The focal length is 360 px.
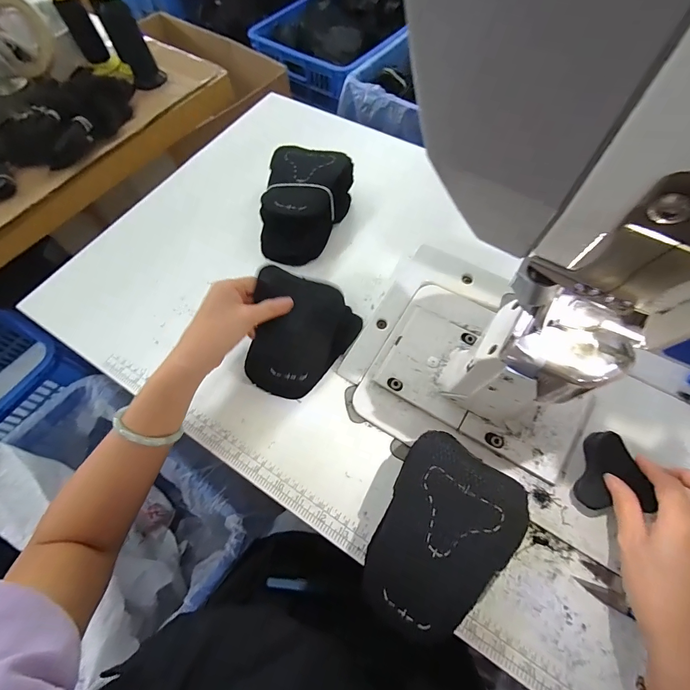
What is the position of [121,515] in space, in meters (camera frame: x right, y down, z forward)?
(-0.216, 0.164, 0.347)

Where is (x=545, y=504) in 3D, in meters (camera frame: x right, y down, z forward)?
(0.188, 0.149, 0.338)

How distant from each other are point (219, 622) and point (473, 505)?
0.695 feet

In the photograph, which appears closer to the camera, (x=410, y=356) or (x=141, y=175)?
(x=410, y=356)

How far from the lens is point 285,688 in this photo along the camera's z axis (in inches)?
8.79

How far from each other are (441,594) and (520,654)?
10.1 centimetres

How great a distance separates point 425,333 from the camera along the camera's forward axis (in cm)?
40.5

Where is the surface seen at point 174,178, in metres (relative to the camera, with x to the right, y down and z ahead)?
(-0.254, -0.249, 0.537)

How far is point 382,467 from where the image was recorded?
36.7 cm

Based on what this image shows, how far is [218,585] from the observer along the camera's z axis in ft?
1.524

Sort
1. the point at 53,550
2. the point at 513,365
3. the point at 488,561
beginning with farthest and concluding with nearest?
1. the point at 53,550
2. the point at 488,561
3. the point at 513,365

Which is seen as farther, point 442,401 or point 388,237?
point 388,237

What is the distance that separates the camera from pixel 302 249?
45.7 centimetres

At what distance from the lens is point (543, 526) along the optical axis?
0.334 meters

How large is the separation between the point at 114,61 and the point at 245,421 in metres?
0.739

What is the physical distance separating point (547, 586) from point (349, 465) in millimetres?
202

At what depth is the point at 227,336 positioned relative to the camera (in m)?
0.349

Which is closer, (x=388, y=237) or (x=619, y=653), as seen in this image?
(x=619, y=653)

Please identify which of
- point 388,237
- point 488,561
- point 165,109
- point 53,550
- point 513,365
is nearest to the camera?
point 513,365

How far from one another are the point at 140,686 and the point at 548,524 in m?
0.330

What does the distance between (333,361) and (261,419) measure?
0.336 ft

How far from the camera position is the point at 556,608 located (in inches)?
12.20

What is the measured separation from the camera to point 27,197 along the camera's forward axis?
20.90 inches
